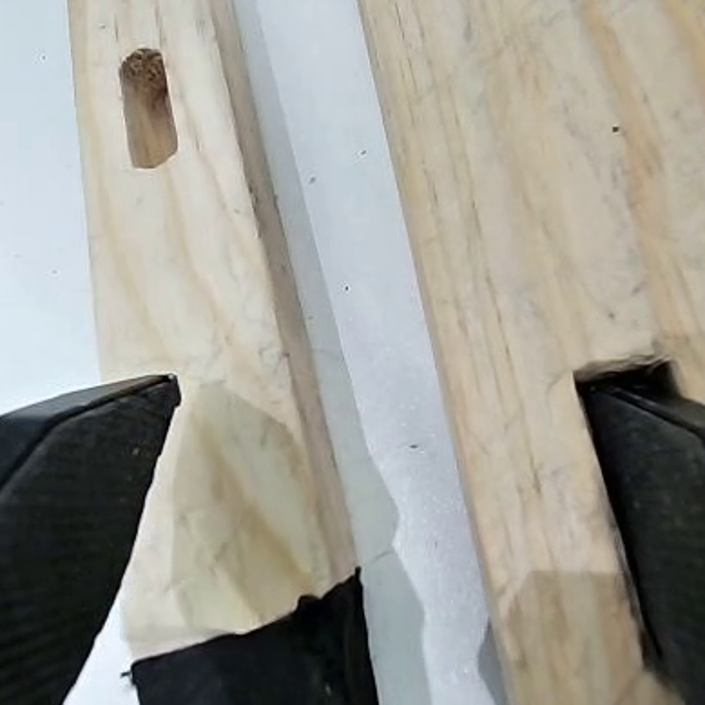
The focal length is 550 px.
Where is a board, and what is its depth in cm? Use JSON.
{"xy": [243, 533], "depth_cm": 9.8}
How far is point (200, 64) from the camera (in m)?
0.126
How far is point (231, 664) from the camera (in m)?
0.092
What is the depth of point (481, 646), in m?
0.106
